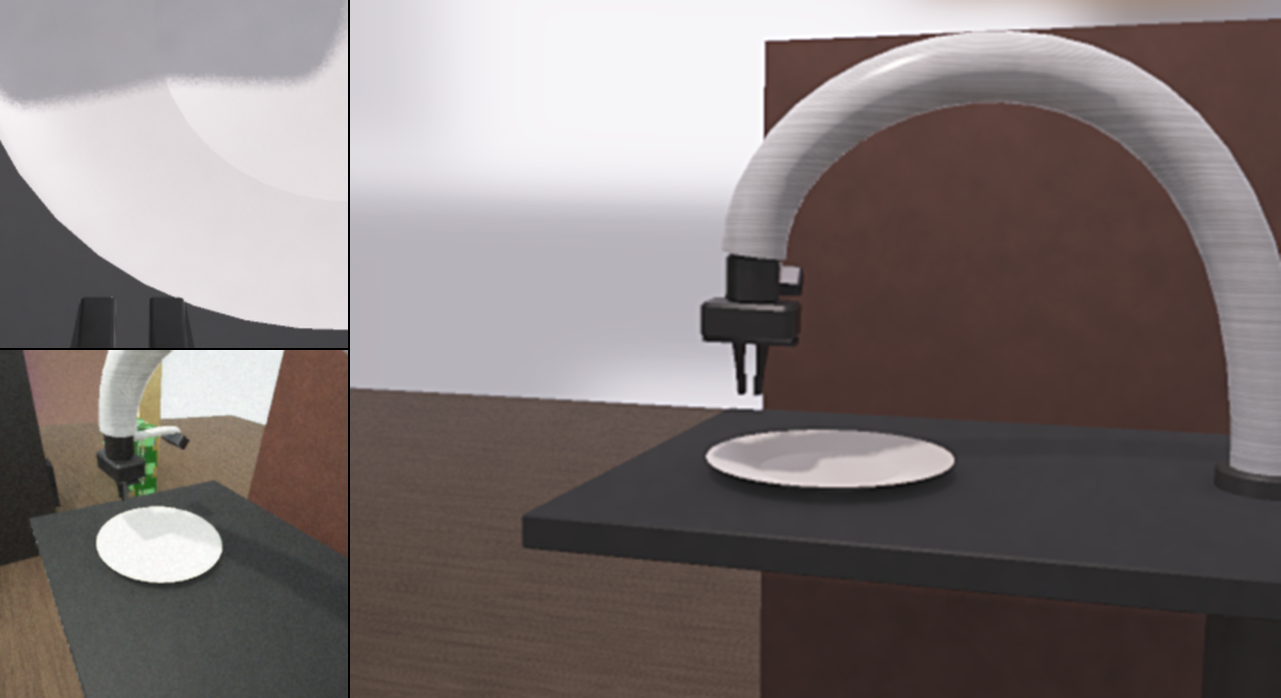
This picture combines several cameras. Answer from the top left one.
Under 11cm from the camera, pixel (x=172, y=85)?
(a) No (b) Yes
a
Is pixel (x=0, y=176) more remote from the camera than pixel (x=168, y=3)?
(a) No (b) Yes
b
I'd like the distance from the camera to pixel (x=98, y=105).
(a) 10cm (b) 5cm (c) 19cm (d) 3cm
c
